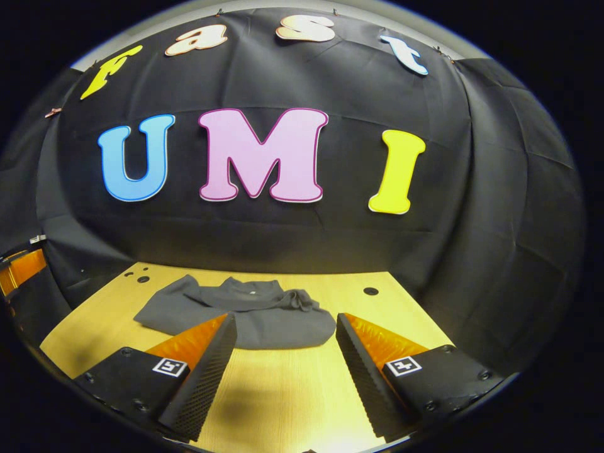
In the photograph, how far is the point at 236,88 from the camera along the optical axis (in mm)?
398

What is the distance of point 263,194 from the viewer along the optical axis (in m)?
0.55

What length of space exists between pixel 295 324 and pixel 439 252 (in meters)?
0.67

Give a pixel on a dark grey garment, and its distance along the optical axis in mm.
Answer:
(250, 314), 484 mm

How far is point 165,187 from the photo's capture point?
49.9 centimetres

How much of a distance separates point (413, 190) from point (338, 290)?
0.45 metres

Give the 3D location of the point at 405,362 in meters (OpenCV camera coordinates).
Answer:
(0.051, 0.071, 0.064)

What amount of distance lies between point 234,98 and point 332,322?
2.328ft

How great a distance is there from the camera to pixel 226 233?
609mm

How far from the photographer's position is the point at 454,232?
2.155 feet

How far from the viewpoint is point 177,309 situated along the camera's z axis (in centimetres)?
42.0

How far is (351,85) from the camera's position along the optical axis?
1.392 ft

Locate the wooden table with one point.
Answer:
(282, 402)

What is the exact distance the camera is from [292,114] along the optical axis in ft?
1.49

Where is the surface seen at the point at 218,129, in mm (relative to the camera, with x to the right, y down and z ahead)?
(-213, -294, 443)

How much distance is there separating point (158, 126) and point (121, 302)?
637 mm

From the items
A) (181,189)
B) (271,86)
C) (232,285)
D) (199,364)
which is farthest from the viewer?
(232,285)

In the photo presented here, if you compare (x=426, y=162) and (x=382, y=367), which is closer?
(x=382, y=367)

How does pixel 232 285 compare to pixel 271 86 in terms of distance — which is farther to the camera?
pixel 232 285
